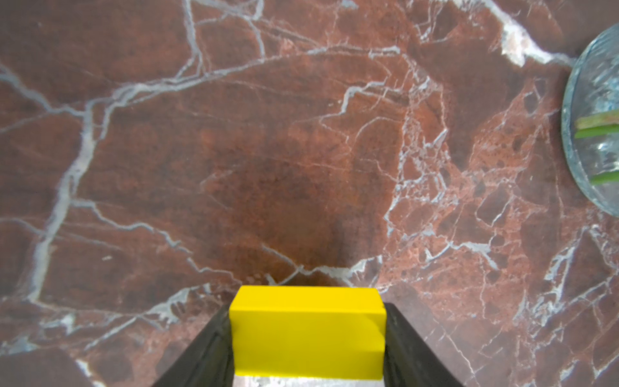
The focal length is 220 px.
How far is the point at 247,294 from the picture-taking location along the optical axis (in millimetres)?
86

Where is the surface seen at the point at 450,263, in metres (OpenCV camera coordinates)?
(0.084, 0.039, 0.127)

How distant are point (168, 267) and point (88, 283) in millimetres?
33

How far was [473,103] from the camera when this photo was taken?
12.7 centimetres

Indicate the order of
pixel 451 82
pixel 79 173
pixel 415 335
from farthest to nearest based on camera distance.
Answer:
1. pixel 451 82
2. pixel 79 173
3. pixel 415 335

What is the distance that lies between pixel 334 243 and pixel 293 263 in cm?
2.3

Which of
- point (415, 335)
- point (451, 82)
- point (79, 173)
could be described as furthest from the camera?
point (451, 82)

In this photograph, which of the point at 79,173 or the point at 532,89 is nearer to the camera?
the point at 79,173

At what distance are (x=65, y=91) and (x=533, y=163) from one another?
250mm

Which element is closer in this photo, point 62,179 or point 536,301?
point 62,179

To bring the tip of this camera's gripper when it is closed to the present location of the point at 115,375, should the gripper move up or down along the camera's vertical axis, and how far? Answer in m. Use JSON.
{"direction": "down", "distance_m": 0.027}

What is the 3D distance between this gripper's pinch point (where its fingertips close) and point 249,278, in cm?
3.3

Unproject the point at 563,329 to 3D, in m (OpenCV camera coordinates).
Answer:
(0.172, 0.086, 0.144)

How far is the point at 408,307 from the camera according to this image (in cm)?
12.3

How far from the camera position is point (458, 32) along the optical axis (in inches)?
4.89

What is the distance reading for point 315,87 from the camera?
11.1 centimetres

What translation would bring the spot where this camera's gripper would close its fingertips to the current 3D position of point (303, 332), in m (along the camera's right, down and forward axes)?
(-0.001, -0.003, -0.017)

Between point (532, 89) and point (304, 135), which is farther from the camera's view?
point (532, 89)

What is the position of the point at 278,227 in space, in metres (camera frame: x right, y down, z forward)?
(-0.015, 0.016, 0.109)

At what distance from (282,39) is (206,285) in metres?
0.12

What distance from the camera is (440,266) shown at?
126 mm

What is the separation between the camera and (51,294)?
0.09m

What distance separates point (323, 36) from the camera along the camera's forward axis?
111 millimetres

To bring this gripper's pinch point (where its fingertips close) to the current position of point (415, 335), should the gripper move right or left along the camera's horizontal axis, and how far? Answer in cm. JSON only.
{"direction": "right", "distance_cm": 3.6}

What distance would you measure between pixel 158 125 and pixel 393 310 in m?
0.13

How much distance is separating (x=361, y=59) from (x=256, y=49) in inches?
2.14

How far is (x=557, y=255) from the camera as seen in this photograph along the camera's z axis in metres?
0.14
